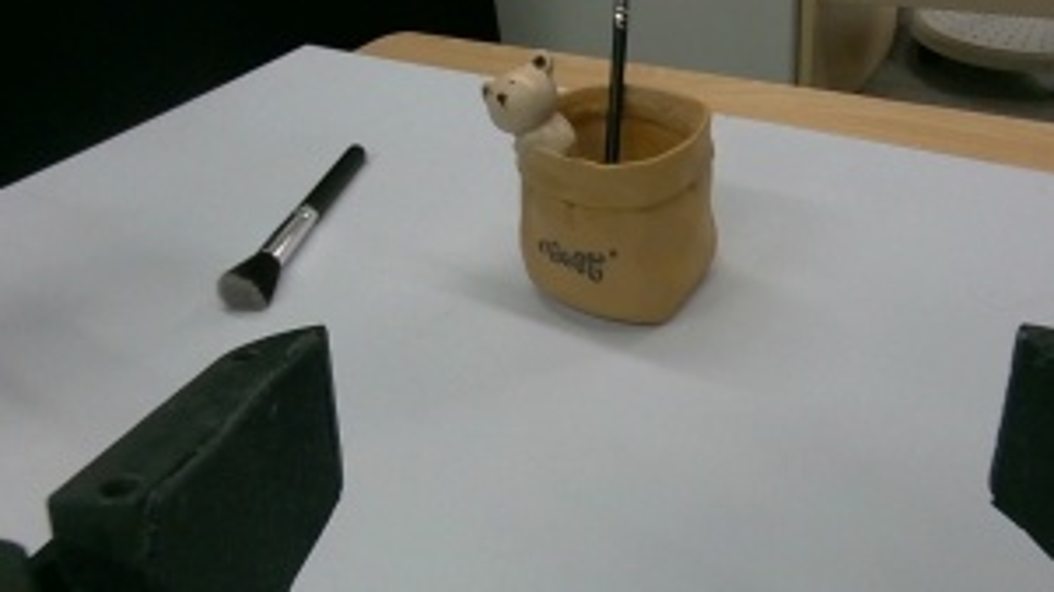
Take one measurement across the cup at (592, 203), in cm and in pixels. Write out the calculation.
Real size ≈ 7.3 cm
Opposite edges: (523, 203), (709, 203)
Size in the image = 709 − 523 = 186 px
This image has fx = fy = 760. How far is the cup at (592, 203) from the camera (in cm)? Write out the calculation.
Distance = focal length × real size ÷ size in the image = 760 × 7.3 ÷ 186 = 29.8 cm
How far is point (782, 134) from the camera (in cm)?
43.2
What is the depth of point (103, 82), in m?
1.096
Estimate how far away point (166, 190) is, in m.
0.472
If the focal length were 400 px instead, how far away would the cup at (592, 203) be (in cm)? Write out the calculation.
Distance = focal length × real size ÷ size in the image = 400 × 7.3 ÷ 186 = 15.7 cm
